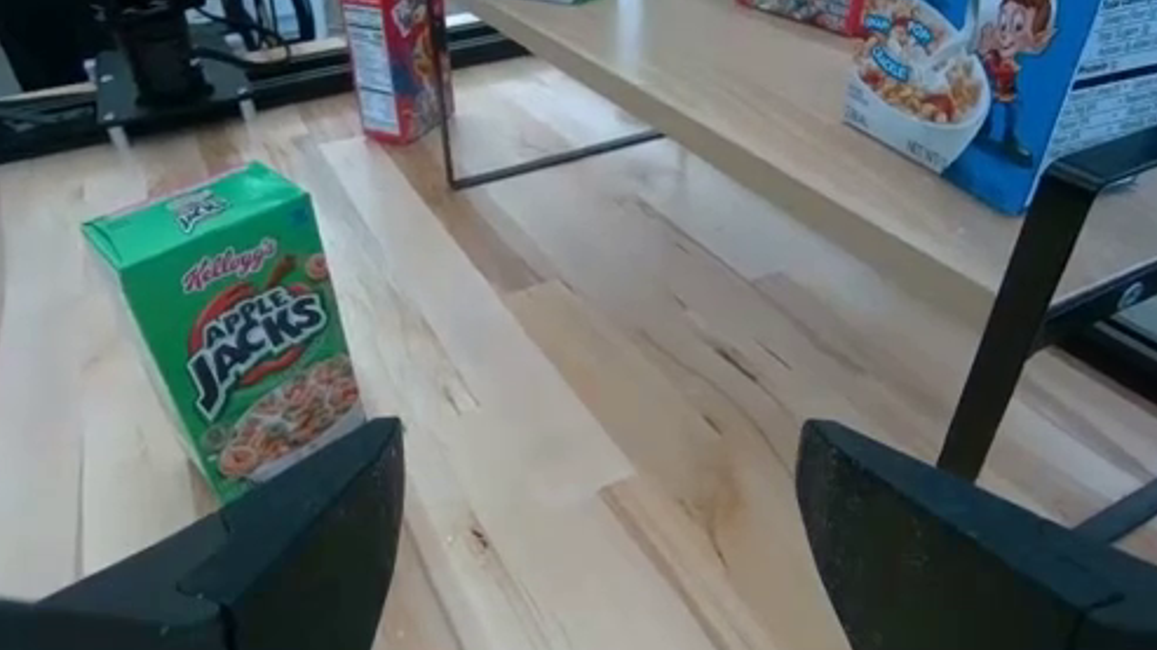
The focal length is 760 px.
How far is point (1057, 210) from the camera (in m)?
0.153
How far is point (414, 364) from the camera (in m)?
0.391
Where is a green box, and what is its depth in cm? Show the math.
Position in the image: (235, 325)
Edges: (156, 362), (328, 277)
Size in pixels = sqrt((328 - 156)^2 + (362 - 277)^2) = 192 px
True size ≈ 7.1 cm
Distance from the camera = focal length * true size / size in pixels = 760 * 7.1 / 192 = 28.1 cm
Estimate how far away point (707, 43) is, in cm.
31.6
